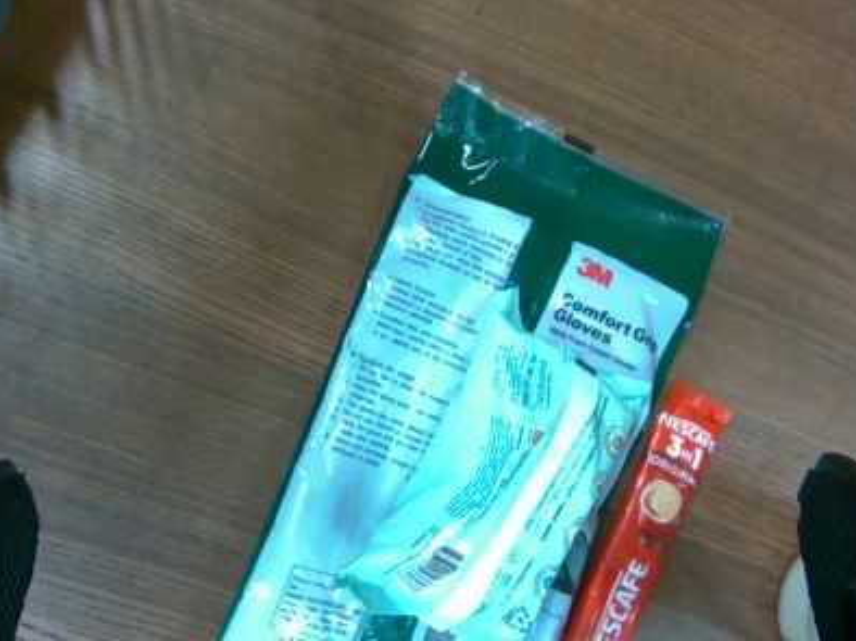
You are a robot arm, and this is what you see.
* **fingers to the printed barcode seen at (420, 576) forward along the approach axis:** 3.8 in
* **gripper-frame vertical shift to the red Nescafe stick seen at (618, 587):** down by 6.9 in
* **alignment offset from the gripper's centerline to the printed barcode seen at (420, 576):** left by 0.2 in, down by 5.3 in
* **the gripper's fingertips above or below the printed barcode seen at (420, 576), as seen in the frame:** above
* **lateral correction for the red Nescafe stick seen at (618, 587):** right
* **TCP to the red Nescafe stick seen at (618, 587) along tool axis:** 4.9 in
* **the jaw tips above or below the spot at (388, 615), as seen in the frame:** above
